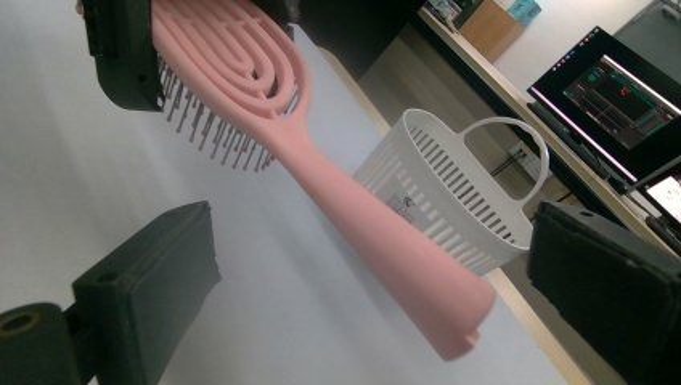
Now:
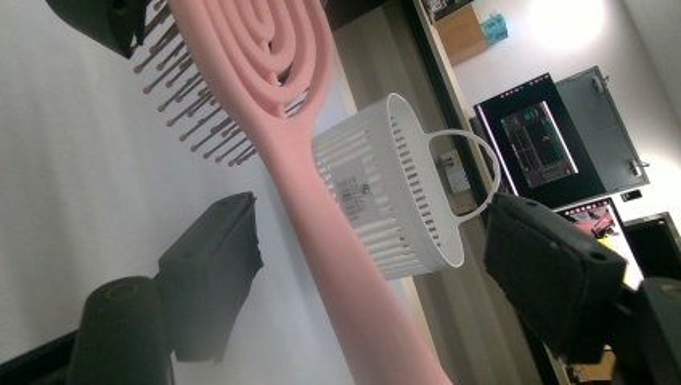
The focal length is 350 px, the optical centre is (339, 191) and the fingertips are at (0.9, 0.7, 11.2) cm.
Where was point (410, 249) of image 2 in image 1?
[469, 243]
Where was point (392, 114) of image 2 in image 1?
[413, 127]
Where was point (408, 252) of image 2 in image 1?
[469, 247]
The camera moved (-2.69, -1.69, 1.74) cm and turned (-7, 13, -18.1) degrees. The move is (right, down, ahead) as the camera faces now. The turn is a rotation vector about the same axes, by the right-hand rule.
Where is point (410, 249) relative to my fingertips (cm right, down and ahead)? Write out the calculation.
In image 1: (469, 243)
Lens distortion: small
Without the rotation = (469, 243) rotated by (7, -13, 18.1) degrees = (370, 222)
Shift in x = 370 − 410 = -40 px
Pixels from centre = 370 − 339 = 31 px
Depth = (focal length × move right − pixels from centre × move ahead) ÷ shift = (350 × (-2.69) − 31 × 1.74) ÷ (-40) = (-941.5 − 53.94) ÷ (-40) = -995.44 ÷ (-40) = 24.9 cm
Right of the camera = (x − centre x) × depth ÷ focal length = (410 − 339) × 24.9 ÷ 350 = 5.1 cm
Down from the camera = (y − centre y) × depth ÷ focal length = (249 − 191) × 24.9 ÷ 350 = 4.1 cm
From the fingertips = (right, down, depth) − fingertips = (5.1, 4.1, 24.9) − (0.9, 0.7, 11.2) = (4.2, 3.4, 13.7) cm
Would closing now pinch that exact spot? no
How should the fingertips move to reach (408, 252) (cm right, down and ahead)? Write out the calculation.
In image 1: (469, 247)
Lens distortion: small
Without the rotation = (469, 247) rotated by (7, -13, 18.1) degrees = (369, 226)
Shift in x = 369 − 408 = -39 px
Pixels from centre = 369 − 339 = 30 px
Depth = (focal length × move right − pixels from centre × move ahead) ÷ shift = (350 × (-2.69) − 30 × 1.74) ÷ (-39) = (-941.5 − 52.2) ÷ (-39) = -993.7 ÷ (-39) = 25.5 cm
Right of the camera = (x − centre x) × depth ÷ focal length = (408 − 339) × 25.5 ÷ 350 = 5.0 cm
Down from the camera = (y − centre y) × depth ÷ focal length = (252 − 191) × 25.5 ÷ 350 = 4.4 cm
From the fingertips = (right, down, depth) − fingertips = (5.0, 4.4, 25.5) − (0.9, 0.7, 11.2) = (4.1, 3.7, 14.3) cm
Would closing now pinch that exact spot? no
